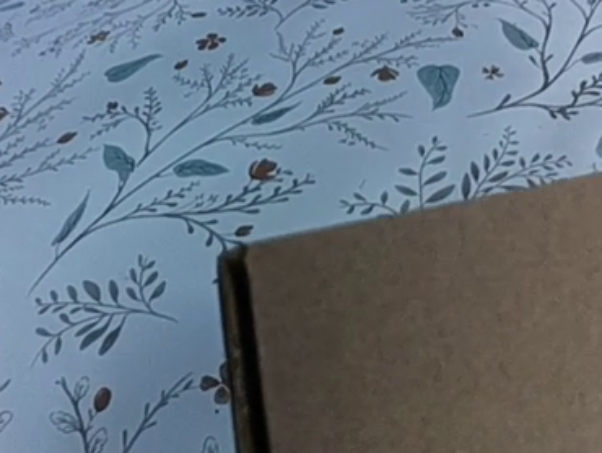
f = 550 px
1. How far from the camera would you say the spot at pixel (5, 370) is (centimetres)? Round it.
Looks like 17 cm.
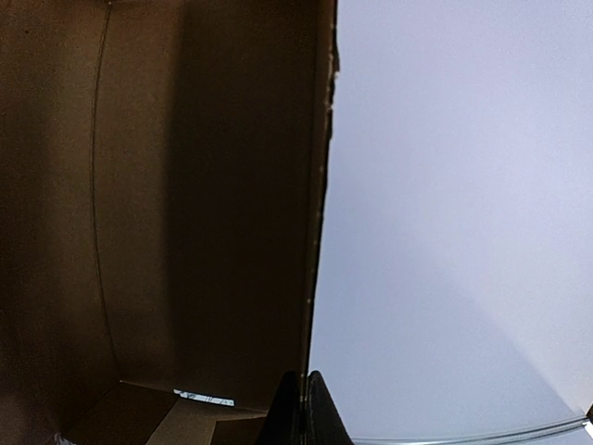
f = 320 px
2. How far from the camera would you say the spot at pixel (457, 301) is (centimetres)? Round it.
Looks like 55 cm.
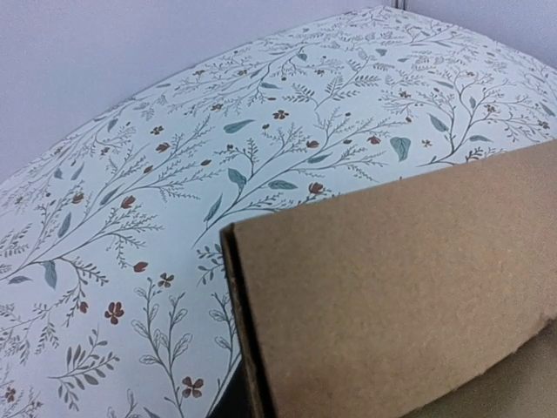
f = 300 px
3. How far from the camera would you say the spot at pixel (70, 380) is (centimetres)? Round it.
Looks like 14 cm.
